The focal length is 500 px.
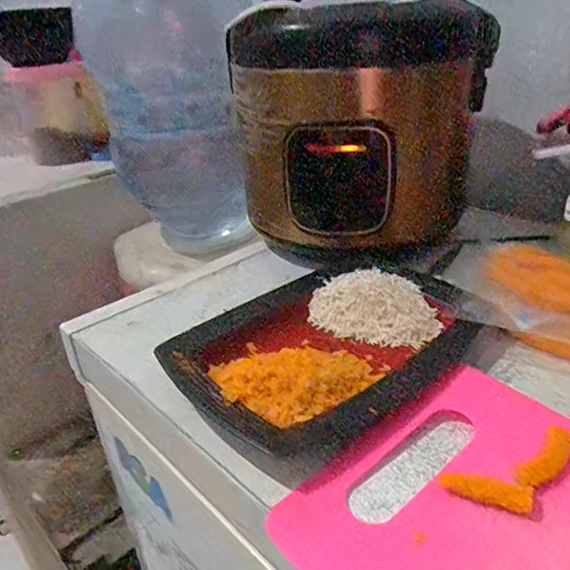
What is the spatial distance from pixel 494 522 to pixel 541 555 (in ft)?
0.082

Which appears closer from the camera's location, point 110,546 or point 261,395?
point 261,395

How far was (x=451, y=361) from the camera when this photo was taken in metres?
0.378

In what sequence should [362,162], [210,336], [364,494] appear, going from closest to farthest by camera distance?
[364,494] → [210,336] → [362,162]

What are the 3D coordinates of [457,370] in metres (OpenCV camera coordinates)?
(0.127, 0.063, 0.371)

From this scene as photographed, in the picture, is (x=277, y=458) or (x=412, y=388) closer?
(x=277, y=458)

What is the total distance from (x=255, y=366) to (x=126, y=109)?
0.583 meters

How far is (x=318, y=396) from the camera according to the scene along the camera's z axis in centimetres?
33.6

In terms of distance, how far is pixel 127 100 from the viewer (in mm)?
762

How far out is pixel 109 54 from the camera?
65.5 cm

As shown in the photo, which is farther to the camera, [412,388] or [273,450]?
[412,388]

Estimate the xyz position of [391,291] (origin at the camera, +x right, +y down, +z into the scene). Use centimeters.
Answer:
(9.4, 0.6, 44.3)

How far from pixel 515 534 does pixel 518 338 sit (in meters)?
0.167

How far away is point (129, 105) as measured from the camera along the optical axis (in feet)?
2.530

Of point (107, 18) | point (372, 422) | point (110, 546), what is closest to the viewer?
point (372, 422)

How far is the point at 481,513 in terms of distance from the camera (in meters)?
0.276

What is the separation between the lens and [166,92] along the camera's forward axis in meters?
0.824

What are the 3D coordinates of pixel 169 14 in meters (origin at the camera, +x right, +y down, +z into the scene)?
(-0.167, -0.392, 0.733)

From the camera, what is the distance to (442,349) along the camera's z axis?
388 mm

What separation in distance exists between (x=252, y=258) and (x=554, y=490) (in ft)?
1.254

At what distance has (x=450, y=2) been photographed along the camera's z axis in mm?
496

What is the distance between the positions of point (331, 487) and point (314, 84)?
365 millimetres

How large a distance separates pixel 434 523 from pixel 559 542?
0.205 ft
